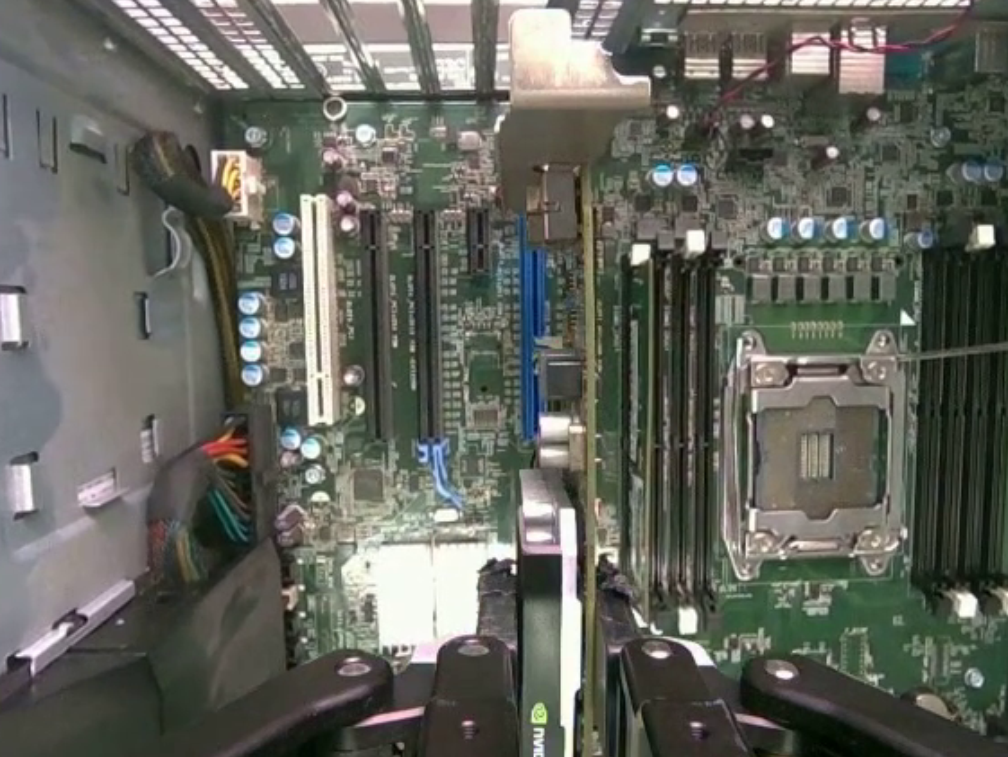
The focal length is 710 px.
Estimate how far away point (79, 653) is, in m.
0.167
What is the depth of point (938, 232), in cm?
28.4
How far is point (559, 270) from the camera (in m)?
0.280
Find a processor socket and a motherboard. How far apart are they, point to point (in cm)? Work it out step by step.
Processor socket: at (813, 423), depth: about 28.8 cm
Motherboard: at (809, 480), depth: about 29.0 cm
Difference in the image plane: about 2.4 cm
Depth difference = 29.0 - 28.8 = 0.2 cm
Straight-line distance = sqrt(difference in the image plane^2 + depth difference^2) = sqrt(2.4^2 + 0.2^2) = 2.4 cm
